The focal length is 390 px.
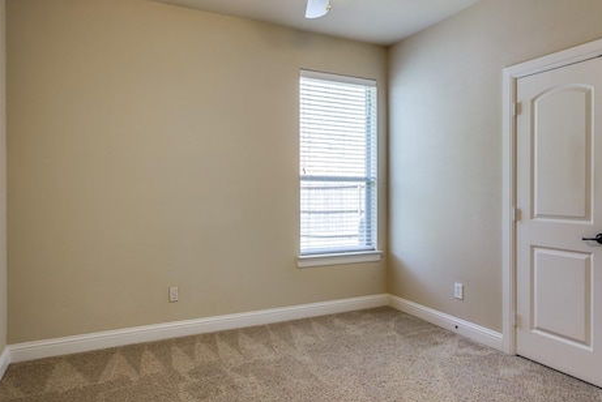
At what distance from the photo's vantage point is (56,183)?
2.86 meters

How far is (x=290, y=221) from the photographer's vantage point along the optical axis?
3.74 metres

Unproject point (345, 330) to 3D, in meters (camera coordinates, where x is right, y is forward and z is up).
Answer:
(0.39, 3.48, -1.14)

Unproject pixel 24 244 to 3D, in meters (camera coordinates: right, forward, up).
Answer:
(-1.99, 2.78, -0.31)

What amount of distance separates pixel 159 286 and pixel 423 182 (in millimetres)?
2564

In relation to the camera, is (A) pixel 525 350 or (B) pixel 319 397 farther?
(A) pixel 525 350

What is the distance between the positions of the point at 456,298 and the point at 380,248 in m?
0.99

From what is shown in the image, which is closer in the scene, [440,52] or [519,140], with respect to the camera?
[519,140]

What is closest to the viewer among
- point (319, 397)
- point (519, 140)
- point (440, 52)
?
point (319, 397)

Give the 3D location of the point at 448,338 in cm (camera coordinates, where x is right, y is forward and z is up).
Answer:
(123, 331, -115)

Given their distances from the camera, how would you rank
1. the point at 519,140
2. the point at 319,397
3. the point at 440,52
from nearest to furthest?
the point at 319,397 < the point at 519,140 < the point at 440,52

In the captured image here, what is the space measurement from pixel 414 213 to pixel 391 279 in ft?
2.65

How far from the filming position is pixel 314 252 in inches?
153

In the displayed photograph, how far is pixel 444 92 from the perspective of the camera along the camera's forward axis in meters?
3.52

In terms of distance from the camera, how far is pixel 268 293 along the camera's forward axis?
12.0 feet

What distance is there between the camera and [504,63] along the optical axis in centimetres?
301

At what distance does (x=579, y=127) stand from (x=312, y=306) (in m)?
2.59

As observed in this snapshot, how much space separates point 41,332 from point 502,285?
3.47m

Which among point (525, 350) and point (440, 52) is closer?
point (525, 350)

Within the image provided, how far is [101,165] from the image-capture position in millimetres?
2996

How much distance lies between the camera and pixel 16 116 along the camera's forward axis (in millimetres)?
2745

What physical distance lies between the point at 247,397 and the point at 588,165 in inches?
102

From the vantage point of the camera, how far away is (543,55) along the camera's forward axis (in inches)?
108
